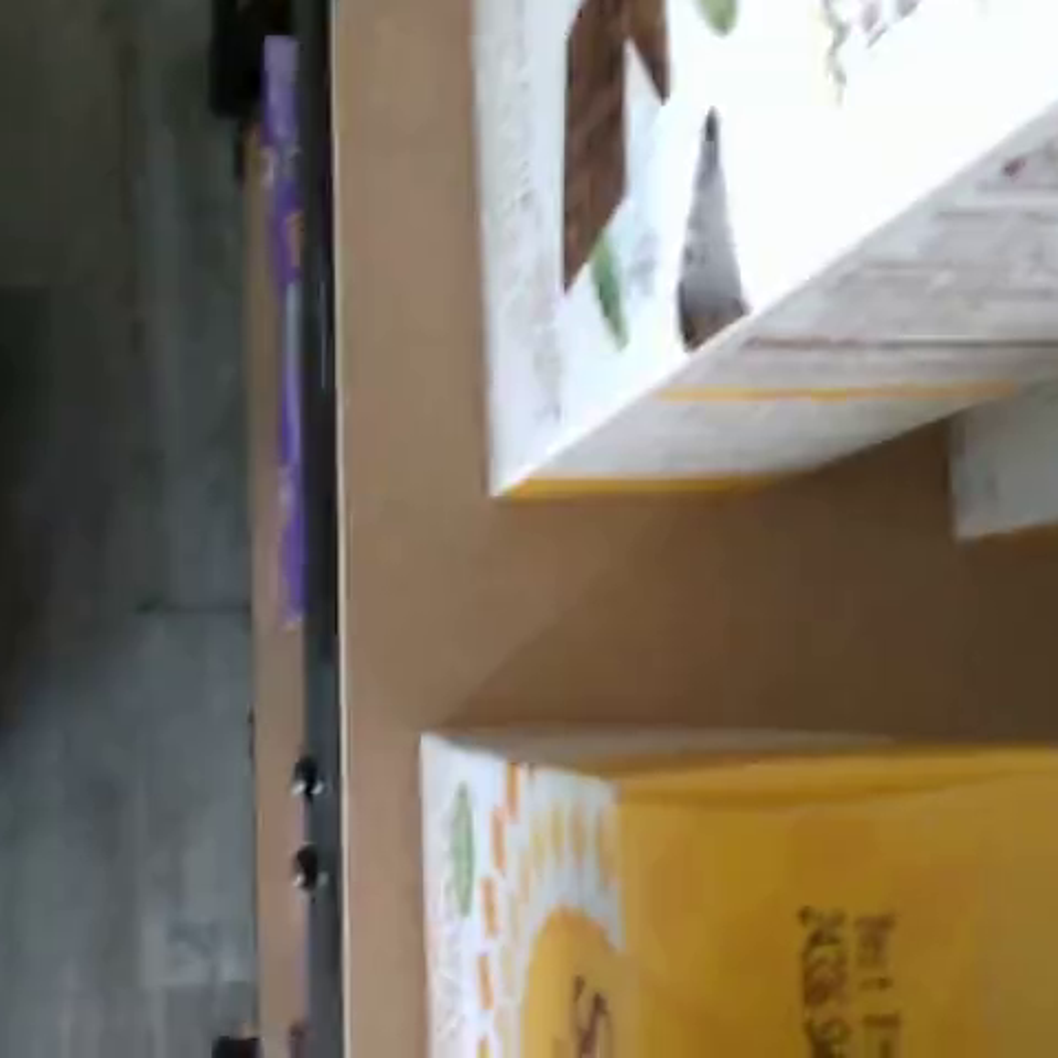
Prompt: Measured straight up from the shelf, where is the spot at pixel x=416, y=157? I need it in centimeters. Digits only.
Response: 0.0

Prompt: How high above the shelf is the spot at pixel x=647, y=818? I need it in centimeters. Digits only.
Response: 13.5

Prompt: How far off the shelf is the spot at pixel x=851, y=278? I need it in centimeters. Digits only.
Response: 14.1

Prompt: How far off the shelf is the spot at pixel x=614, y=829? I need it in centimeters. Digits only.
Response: 13.3

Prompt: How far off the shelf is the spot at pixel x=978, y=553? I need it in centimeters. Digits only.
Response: 0.0

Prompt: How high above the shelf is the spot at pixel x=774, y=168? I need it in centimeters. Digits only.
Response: 14.0

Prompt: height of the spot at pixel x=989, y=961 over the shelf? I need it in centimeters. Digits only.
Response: 13.6

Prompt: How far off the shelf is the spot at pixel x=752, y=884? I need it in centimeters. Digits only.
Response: 13.6

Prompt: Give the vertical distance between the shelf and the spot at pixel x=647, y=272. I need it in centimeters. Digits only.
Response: 10.4

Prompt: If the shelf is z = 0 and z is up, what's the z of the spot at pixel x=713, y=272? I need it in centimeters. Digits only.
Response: 12.3

